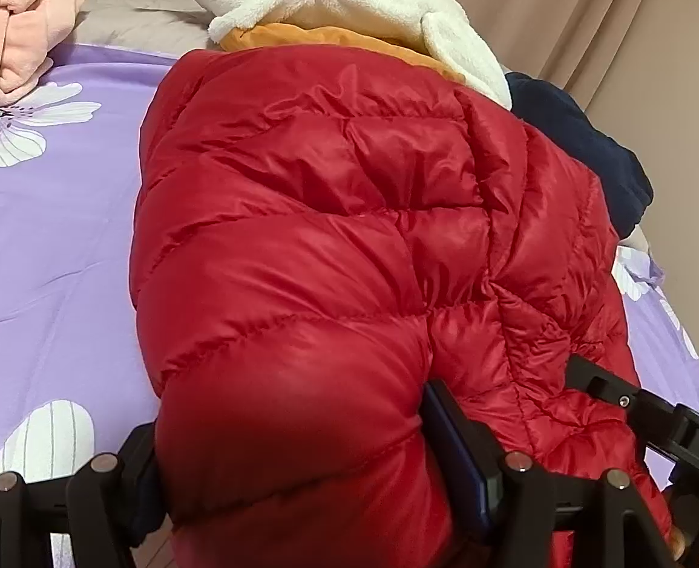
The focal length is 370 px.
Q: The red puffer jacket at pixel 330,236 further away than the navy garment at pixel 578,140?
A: no
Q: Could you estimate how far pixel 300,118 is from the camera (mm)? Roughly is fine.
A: 107mm
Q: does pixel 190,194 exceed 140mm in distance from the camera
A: no
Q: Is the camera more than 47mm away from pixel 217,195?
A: yes
